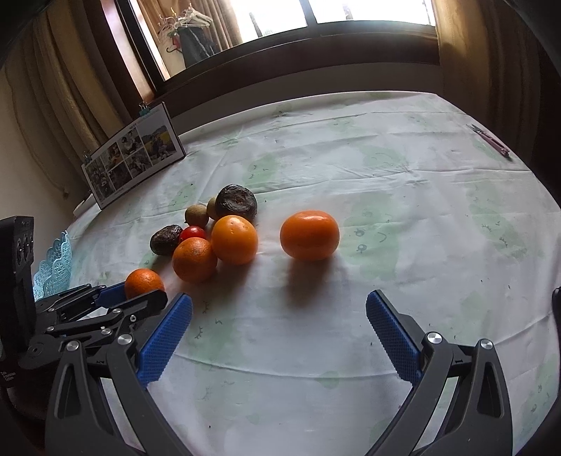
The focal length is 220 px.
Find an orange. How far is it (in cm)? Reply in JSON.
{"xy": [308, 233], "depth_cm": 13.9}
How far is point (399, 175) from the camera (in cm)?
18.9
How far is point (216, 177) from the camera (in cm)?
29.5
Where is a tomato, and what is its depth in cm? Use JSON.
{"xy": [191, 232], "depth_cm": 19.2}
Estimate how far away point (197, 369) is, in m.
0.121
